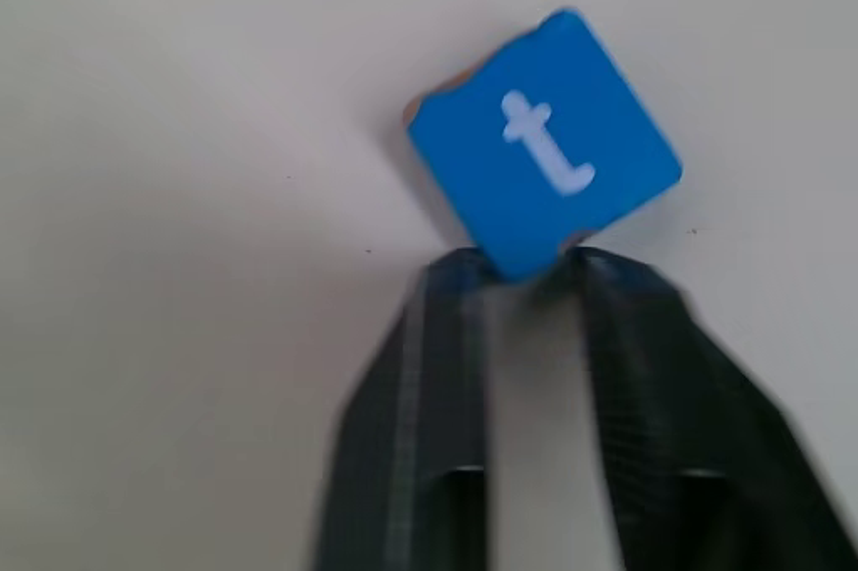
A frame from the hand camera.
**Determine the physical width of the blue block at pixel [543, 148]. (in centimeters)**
It measures about 3.0 cm.

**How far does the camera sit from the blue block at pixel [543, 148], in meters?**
It's about 0.094 m away.

